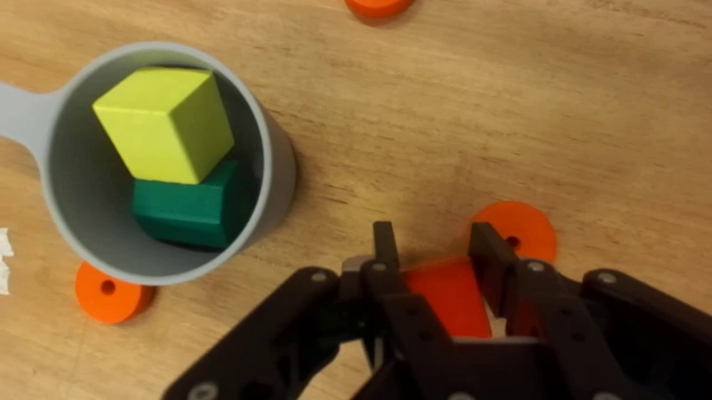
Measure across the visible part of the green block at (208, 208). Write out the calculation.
Actual size: about 4.5 cm
Edges: (139, 223), (249, 200)
Apparent size = sqrt((249 - 139)^2 + (223 - 200)^2) = 112 px
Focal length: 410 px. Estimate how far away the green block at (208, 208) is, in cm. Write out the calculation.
Distance = focal length * actual size / apparent size = 410 * 4.5 / 112 = 16.5 cm
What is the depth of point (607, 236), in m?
0.18
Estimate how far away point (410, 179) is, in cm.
19.1
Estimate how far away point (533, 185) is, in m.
0.18
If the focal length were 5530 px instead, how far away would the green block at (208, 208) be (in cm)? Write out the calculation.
Distance = focal length * actual size / apparent size = 5530 * 4.5 / 112 = 222.2 cm
